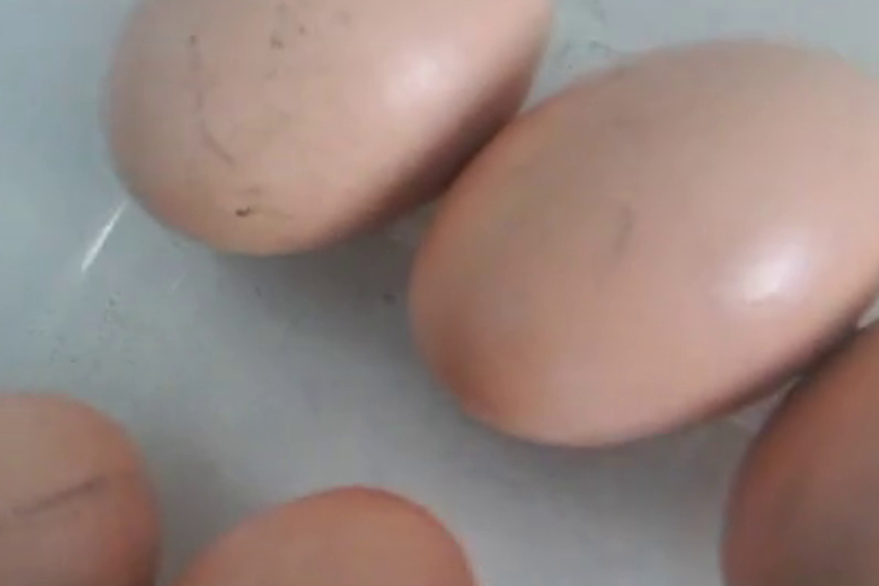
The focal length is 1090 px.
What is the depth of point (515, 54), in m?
0.131
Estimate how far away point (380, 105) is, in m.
0.128
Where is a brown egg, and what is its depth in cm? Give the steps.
Pixel: (694, 217)
Edge pixels: (594, 75), (737, 404)
Apparent size = √((737 − 594)² + (404 − 75)²) = 359 px
Physical size ≈ 4.1 cm
Depth = focal length × physical size ÷ apparent size = 1090 × 4.1 ÷ 359 = 12.4 cm
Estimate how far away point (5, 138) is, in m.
0.179
